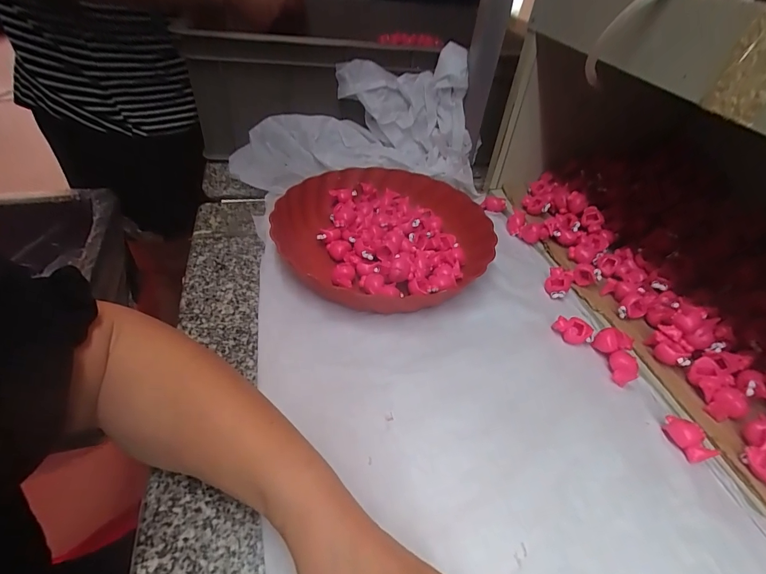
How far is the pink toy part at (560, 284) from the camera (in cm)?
44.7
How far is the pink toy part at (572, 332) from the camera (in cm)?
39.5
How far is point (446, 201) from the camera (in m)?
0.459
